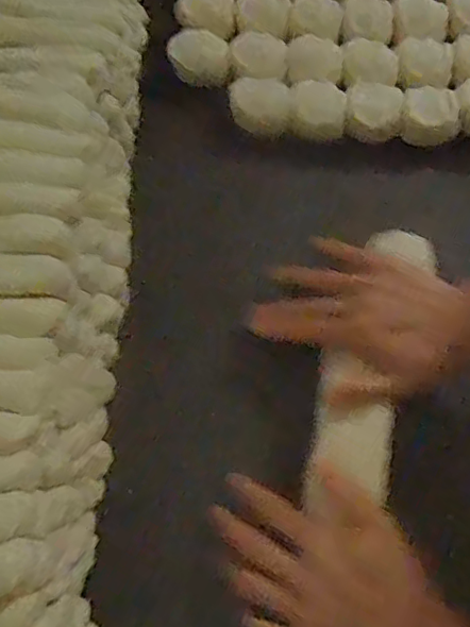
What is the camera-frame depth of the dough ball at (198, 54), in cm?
62.5
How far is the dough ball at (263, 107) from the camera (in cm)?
60.5
